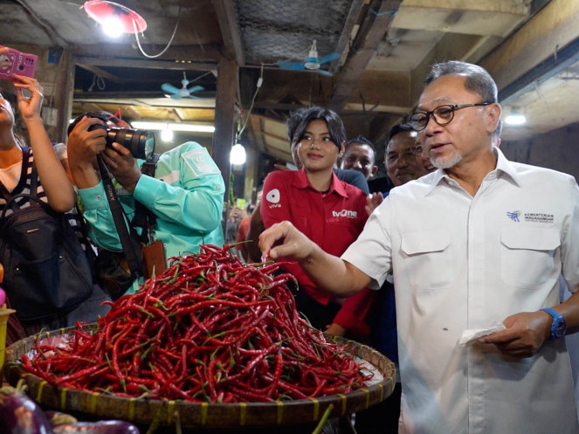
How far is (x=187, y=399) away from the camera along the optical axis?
1.20m

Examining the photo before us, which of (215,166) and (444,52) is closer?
(215,166)

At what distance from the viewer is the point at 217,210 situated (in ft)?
8.75

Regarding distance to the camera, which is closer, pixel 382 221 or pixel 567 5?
pixel 382 221

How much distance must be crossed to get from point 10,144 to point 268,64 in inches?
151

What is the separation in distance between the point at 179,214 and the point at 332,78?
6190mm

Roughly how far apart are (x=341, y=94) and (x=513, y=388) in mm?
5635

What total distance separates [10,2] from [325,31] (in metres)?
3.24

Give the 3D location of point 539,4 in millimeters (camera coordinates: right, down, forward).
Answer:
(2978, -2530, 5502)

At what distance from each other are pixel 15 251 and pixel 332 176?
205 centimetres

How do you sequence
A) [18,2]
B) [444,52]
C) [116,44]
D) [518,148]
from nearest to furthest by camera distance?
[18,2]
[116,44]
[444,52]
[518,148]

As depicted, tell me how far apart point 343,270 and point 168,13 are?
3936 mm

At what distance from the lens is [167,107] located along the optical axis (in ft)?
31.0

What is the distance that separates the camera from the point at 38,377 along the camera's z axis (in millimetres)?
1221

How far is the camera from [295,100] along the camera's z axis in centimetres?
844

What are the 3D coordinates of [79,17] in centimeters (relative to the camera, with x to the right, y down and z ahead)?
(-228, -215, 494)

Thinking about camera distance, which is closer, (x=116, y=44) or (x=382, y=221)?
(x=382, y=221)

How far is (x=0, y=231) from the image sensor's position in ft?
7.54

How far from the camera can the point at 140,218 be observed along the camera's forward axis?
2.63m

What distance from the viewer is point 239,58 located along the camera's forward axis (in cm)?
546

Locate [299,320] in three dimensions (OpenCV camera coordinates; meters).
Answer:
(0.04, 0.39, 1.71)

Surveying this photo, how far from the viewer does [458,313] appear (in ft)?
6.98

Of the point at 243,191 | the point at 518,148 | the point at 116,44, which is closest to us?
the point at 116,44
